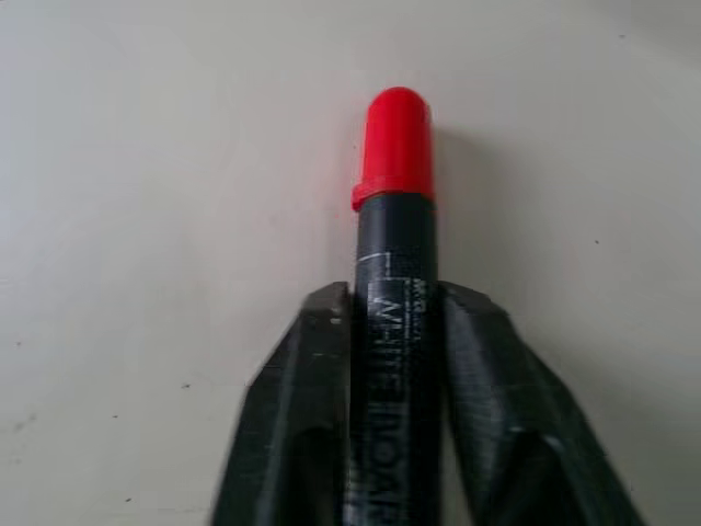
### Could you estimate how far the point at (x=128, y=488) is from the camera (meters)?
The depth is 0.090 meters.

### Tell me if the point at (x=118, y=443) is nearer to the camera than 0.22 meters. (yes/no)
Yes

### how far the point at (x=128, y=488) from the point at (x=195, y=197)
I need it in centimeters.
~6.8 centimeters

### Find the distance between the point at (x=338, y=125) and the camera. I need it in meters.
0.120 meters or so.

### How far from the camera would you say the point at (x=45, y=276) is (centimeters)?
I'd estimate 10.6 centimeters.

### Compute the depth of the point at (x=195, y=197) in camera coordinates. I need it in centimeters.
I'd estimate 11.2 centimeters.

